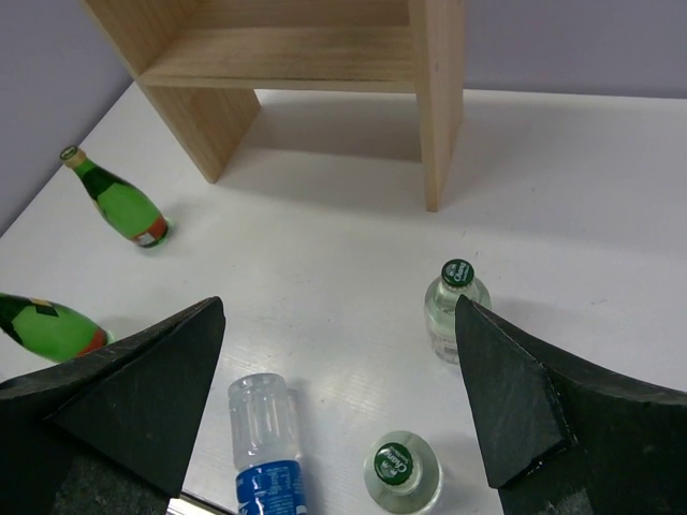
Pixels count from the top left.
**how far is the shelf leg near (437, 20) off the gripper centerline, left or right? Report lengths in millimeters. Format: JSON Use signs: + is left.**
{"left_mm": -86}

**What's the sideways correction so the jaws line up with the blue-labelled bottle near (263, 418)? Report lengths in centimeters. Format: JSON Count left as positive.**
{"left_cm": 8.8}

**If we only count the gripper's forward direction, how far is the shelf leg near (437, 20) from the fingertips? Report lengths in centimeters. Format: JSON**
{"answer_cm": 35.5}

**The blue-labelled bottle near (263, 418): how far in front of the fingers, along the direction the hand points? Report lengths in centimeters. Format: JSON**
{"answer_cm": 6.9}

